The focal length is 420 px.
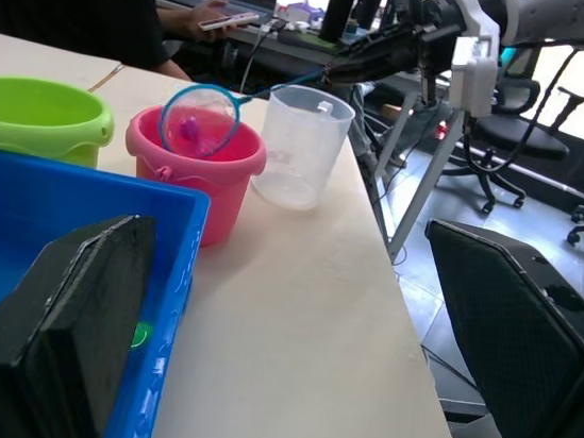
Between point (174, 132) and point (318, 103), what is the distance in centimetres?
17.1

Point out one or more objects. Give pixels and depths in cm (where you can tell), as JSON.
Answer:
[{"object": "clear cup", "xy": [302, 144]}, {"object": "seated person", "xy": [193, 22], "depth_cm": 110.8}]

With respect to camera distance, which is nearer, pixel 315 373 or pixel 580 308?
pixel 580 308

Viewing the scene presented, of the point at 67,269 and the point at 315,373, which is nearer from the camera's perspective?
the point at 67,269

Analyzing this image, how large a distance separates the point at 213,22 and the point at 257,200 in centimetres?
85.7

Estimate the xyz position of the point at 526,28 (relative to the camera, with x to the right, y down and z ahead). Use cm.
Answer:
(19.2, -15.7, 33.9)

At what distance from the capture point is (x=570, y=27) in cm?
34.2

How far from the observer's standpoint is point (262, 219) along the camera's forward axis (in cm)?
41.3

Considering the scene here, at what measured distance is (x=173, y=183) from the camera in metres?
0.296

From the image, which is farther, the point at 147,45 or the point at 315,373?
the point at 147,45

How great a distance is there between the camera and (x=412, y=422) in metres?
0.265

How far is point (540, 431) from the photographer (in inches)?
2.54

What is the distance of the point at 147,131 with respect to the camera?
13.20 inches

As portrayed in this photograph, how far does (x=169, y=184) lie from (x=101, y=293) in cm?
21.9

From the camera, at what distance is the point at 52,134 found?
0.268 metres

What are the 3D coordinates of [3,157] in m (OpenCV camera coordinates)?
(-0.185, -0.039, 0.259)

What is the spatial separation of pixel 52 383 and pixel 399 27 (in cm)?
36.2

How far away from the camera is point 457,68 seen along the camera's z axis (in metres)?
0.296
